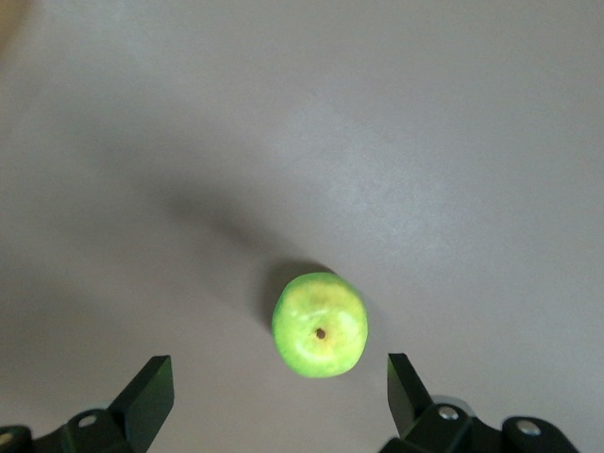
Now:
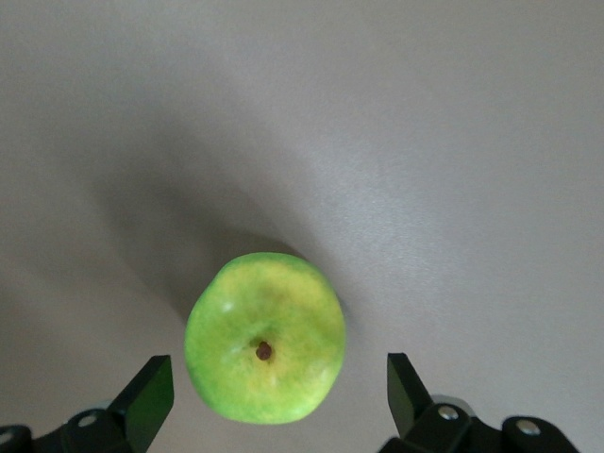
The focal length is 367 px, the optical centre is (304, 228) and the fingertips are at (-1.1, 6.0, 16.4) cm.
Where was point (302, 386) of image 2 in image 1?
[347, 349]
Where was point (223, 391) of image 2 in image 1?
[302, 361]
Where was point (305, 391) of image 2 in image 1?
[349, 351]
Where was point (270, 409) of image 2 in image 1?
[331, 365]
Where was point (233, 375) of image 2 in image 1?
[306, 350]
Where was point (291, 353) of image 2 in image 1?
[336, 332]
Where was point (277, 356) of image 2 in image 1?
[329, 335]
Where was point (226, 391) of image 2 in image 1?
[304, 360]
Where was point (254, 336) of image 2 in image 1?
[313, 326]
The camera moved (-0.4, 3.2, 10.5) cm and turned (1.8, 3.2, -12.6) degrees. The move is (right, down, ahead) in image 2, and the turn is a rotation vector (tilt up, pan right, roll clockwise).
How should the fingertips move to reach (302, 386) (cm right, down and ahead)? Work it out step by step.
Same point in image 1: (347, 349)
Lens distortion: small
Without the rotation = (347, 349) rotated by (-1.8, -3.2, 12.6) degrees = (298, 366)
Disparity in y = 366 - 386 = -20 px
Pixels from centre = 366 - 228 = 138 px
Depth = (focal length * move down - pixels from centre * move ahead) / disparity = (367 * 3.2 - 138 * 10.5) / (-20) = (1174.4 - 1449) / (-20) = -274.6 / (-20) = 13.7 cm
Right of the camera = (x - centre x) * depth / focal length = (302 - 304) * 13.7 / 367 = -0.1 cm
Down from the camera = (y - centre y) * depth / focal length = (386 - 228) * 13.7 / 367 = 5.9 cm
Offset = (right, down, depth) - fingertips = (-0.1, 5.9, 13.7) - (-1.1, 6.0, 16.4) = (1.0, -0.1, -2.7) cm
Is that point where the fingertips would close? yes
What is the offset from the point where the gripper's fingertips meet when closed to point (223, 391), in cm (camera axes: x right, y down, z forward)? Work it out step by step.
Same point in image 1: (302, 361)
Lens distortion: small
Without the rotation = (302, 361) rotated by (-1.8, -3.2, 12.6) degrees = (251, 369)
Disparity in x = 251 - 223 = 28 px
Pixels from centre = 251 - 304 = -53 px
Depth = (focal length * move right - pixels from centre * move ahead) / disparity = (367 * (-0.4) - (-53) * 10.5) / 28 = (-146.8 - (-556.5)) / 28 = 409.7 / 28 = 14.6 cm
Right of the camera = (x - centre x) * depth / focal length = (223 - 304) * 14.6 / 367 = -3.2 cm
Down from the camera = (y - centre y) * depth / focal length = (391 - 228) * 14.6 / 367 = 6.5 cm
Offset = (right, down, depth) - fingertips = (-3.2, 6.5, 14.6) - (-1.1, 6.0, 16.4) = (-2.1, 0.5, -1.8) cm
Is that point where the fingertips would close? maybe
